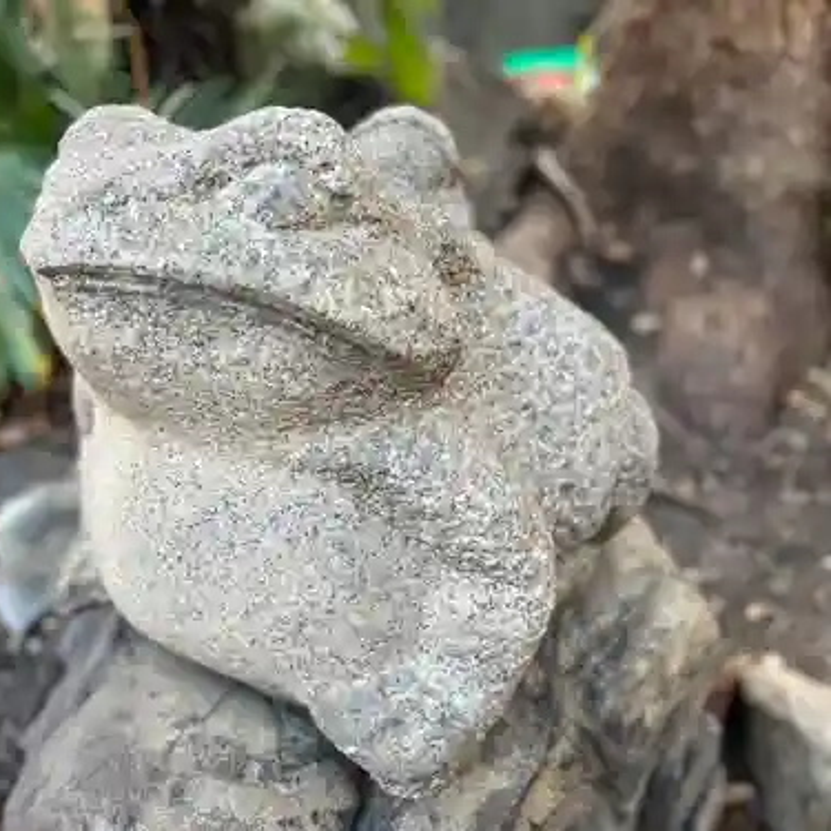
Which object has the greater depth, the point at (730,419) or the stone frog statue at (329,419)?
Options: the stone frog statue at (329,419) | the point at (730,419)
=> the point at (730,419)
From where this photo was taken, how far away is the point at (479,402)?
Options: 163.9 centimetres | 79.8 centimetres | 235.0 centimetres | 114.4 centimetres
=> 79.8 centimetres
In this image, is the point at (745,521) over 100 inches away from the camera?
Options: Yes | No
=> No
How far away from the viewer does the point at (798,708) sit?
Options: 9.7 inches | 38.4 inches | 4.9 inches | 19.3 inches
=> 38.4 inches
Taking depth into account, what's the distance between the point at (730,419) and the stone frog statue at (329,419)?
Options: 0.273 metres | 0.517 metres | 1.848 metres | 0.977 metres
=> 0.517 metres
